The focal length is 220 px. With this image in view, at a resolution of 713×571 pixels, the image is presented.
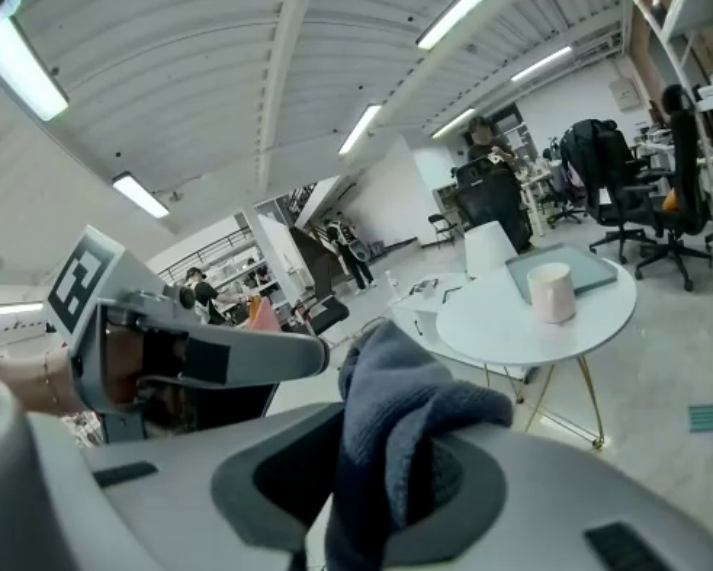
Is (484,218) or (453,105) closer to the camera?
(484,218)

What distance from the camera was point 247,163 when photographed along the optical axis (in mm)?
3074

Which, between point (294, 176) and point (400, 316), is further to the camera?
point (294, 176)

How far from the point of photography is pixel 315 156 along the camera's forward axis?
12.617 ft

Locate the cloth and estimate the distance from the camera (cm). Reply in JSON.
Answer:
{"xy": [389, 420], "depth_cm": 7.1}

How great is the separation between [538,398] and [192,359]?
121.7 cm

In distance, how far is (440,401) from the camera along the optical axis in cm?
6.5

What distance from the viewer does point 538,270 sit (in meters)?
0.367

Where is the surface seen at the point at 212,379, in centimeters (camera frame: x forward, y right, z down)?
(9.3, -7.2, 4.7)

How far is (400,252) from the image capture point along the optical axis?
5.074m

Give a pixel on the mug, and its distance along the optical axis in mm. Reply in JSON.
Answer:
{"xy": [551, 291], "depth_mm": 307}

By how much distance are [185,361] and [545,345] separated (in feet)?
1.534

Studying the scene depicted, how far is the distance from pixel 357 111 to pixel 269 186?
2.199m

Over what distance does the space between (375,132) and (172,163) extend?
339.4cm

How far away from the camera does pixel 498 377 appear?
969mm

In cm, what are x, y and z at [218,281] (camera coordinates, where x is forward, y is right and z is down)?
(351.0, -243.0, -9.0)

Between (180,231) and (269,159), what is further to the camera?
(180,231)

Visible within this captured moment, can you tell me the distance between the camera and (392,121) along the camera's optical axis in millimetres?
3689

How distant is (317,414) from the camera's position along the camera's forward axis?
0.082 meters
